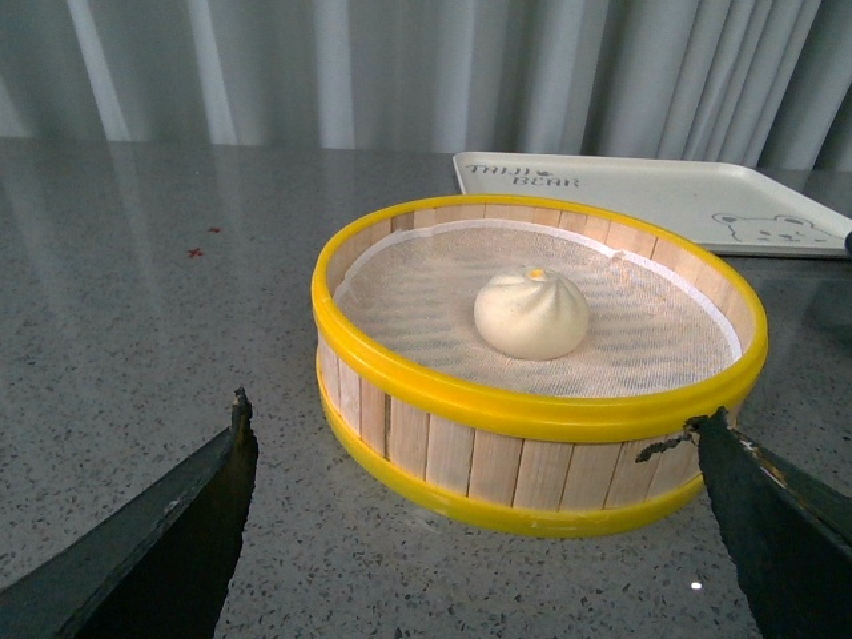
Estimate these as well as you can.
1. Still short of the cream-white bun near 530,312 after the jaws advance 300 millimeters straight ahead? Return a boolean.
false
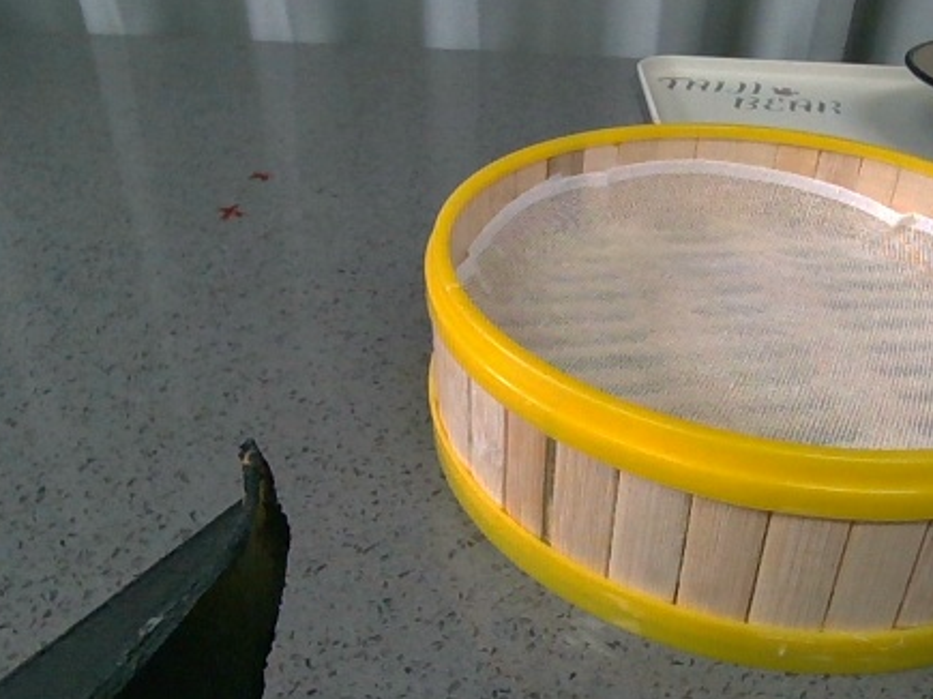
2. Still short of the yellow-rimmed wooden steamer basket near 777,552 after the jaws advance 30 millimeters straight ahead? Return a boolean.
true
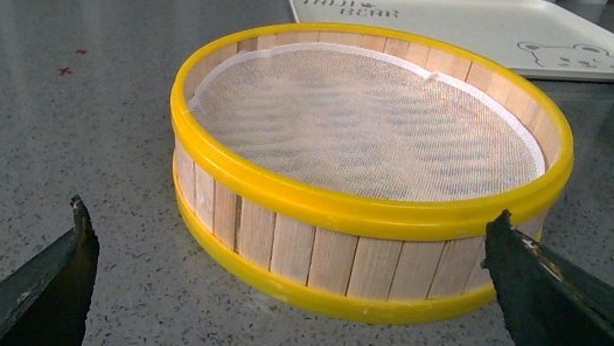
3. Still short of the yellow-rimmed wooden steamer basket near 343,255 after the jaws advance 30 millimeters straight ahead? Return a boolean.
true
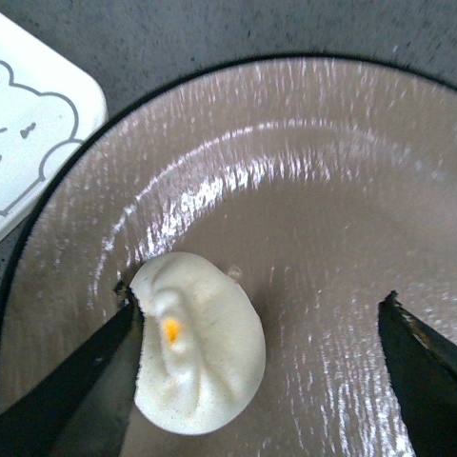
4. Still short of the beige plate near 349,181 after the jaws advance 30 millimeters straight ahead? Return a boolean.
true
